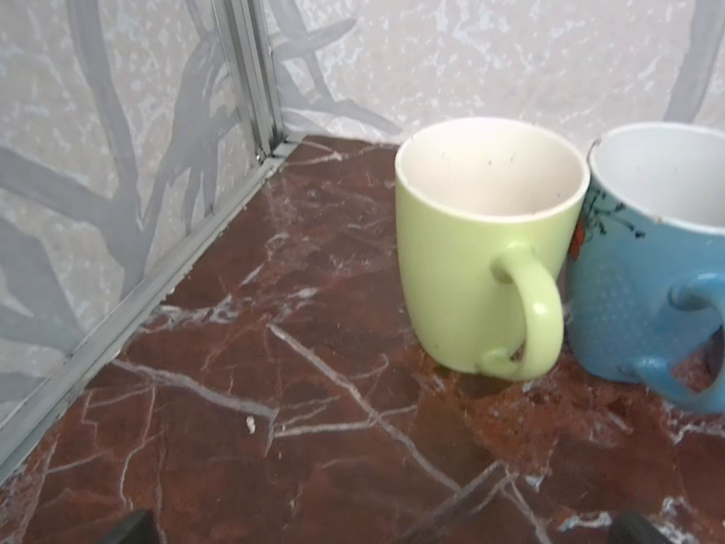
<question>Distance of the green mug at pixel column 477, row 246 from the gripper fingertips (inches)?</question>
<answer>4.1 inches.</answer>
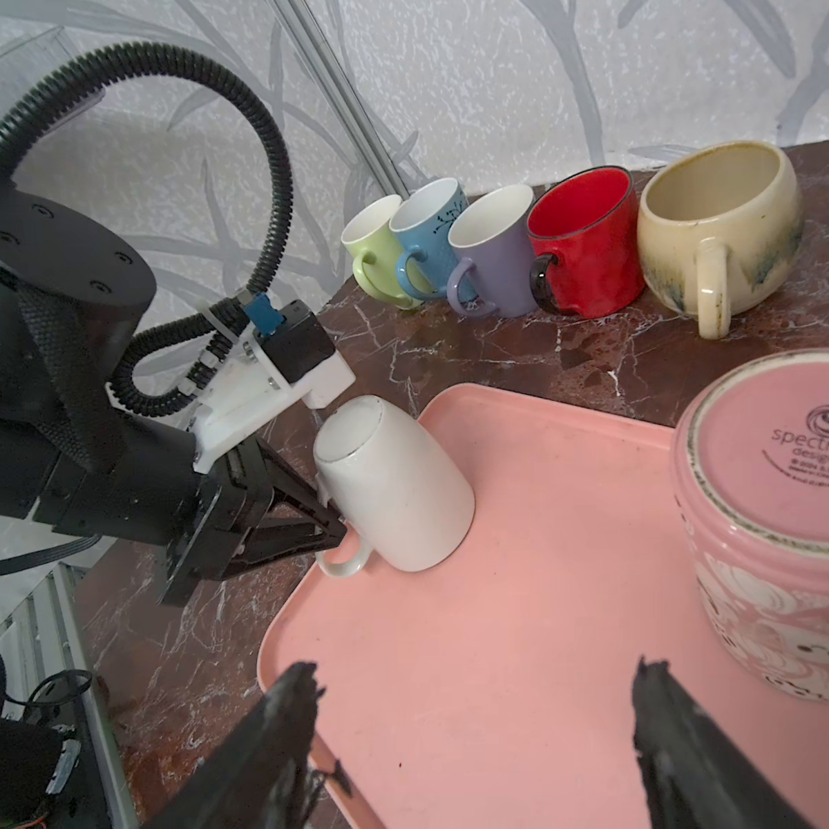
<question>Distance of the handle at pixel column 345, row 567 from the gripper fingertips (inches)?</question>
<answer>11.0 inches.</answer>
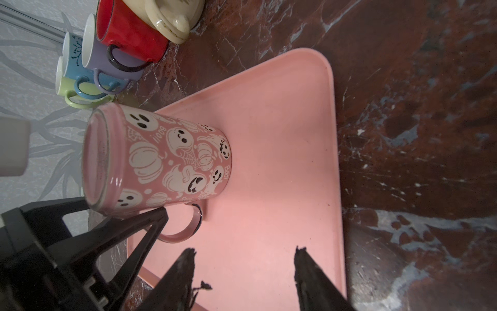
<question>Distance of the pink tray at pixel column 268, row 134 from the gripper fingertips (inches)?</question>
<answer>4.5 inches.</answer>
